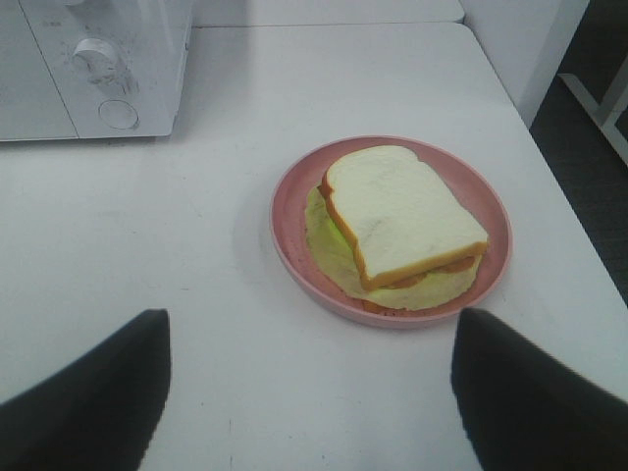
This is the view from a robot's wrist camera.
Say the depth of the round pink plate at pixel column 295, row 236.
44 cm
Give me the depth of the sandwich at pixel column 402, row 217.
40 cm
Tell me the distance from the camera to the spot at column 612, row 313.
41 cm
